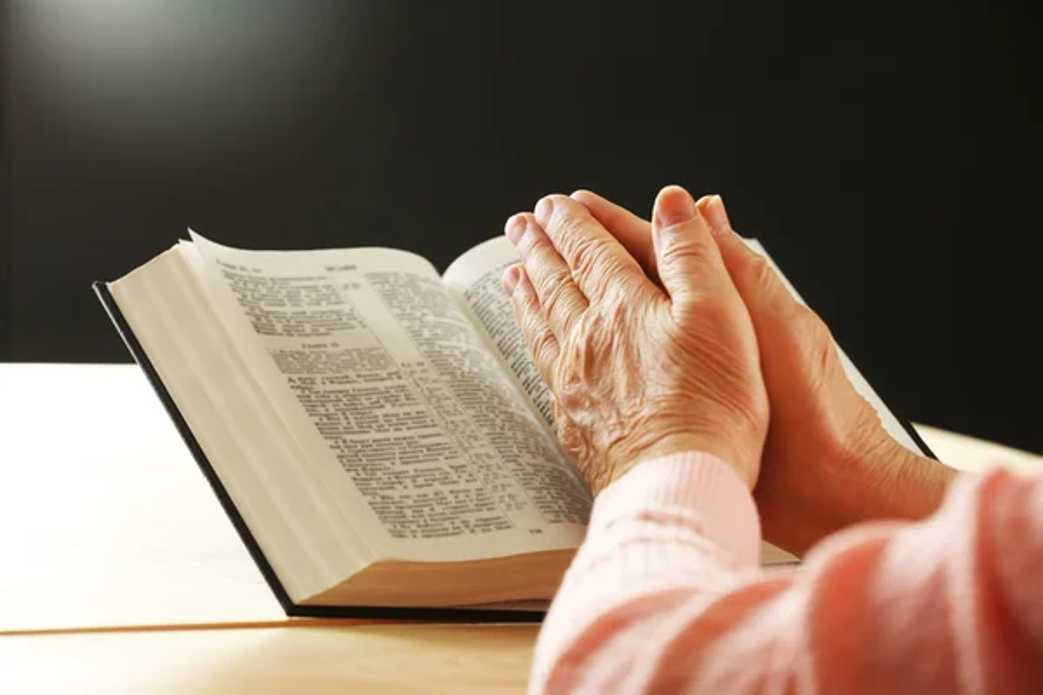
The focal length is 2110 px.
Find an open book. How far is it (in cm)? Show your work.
Location: (367, 421)
Edge pixels: (96, 289), (784, 560)
Apparent size = √((784 − 96)² + (560 − 289)²) = 739 px
Physical size ≈ 29.6 cm
Depth = focal length × physical size ÷ apparent size = 2110 × 29.6 ÷ 739 = 84.5 cm
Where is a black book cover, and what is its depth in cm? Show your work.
Location: (254, 546)
Edge pixels: (101, 303), (929, 456)
Apparent size = √((929 − 101)² + (456 − 303)²) = 842 px
Physical size ≈ 32.0 cm
Depth = focal length × physical size ÷ apparent size = 2110 × 32.0 ÷ 842 = 80.2 cm
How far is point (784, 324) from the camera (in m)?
0.838
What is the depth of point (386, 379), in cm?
88.1
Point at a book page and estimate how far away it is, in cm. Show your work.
Location: (398, 402)
Edge pixels: (193, 235), (558, 548)
Apparent size = √((558 − 193)² + (548 − 235)²) = 481 px
Physical size ≈ 19.7 cm
Depth = focal length × physical size ÷ apparent size = 2110 × 19.7 ÷ 481 = 86.4 cm
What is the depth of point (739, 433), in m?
0.789
